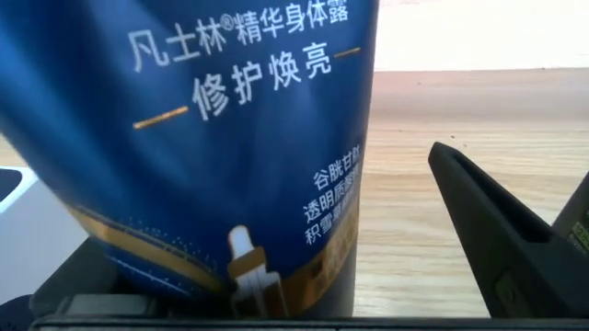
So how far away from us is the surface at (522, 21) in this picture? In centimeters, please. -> It's roughly 32.7 centimeters from the lens.
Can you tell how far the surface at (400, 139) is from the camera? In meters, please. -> Its depth is about 0.253 meters.
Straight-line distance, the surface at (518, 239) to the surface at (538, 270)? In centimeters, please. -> Close to 0.9 centimeters.
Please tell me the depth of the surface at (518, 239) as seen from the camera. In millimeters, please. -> 76 millimeters or so.
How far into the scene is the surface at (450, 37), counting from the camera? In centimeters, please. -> About 34.4 centimeters.
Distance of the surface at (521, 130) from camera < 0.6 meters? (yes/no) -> yes
